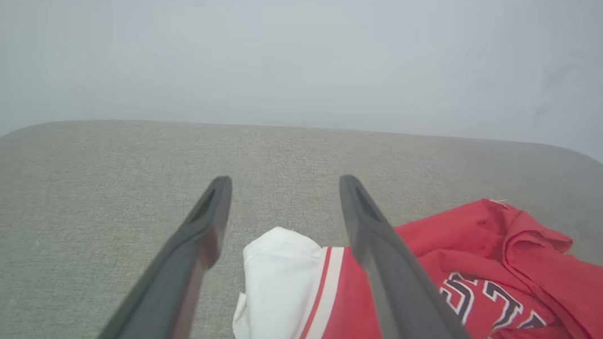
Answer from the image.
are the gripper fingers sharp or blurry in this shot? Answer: Blurry, out of focus.
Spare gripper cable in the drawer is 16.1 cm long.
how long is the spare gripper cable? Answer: The spare gripper cable is 16.1 cm long.
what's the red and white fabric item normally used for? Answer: It looks like a garment, so it's for wearing.
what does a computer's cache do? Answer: It keeps frequently used data close at hand so it can be read faster.
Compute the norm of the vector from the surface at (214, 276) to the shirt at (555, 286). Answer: 0.26 m
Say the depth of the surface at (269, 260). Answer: 0.23 m
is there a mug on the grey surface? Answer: No, no mug there.
